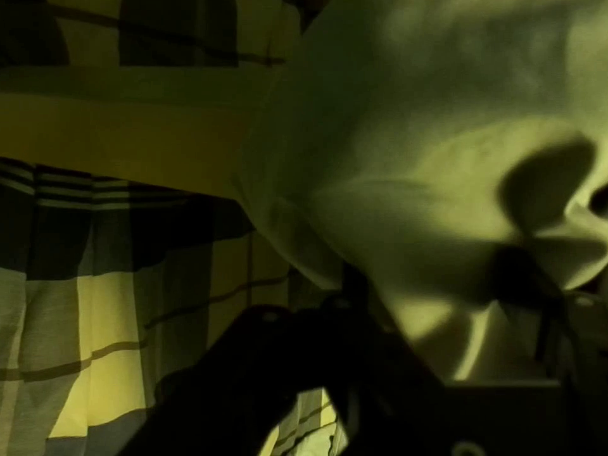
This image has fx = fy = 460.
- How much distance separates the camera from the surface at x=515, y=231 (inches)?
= 5.5
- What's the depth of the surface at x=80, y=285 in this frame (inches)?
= 16.8
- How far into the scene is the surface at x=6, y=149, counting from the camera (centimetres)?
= 34.0
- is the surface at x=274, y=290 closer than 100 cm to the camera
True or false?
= true
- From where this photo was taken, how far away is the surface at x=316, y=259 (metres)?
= 0.150
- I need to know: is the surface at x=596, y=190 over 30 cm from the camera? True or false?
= false
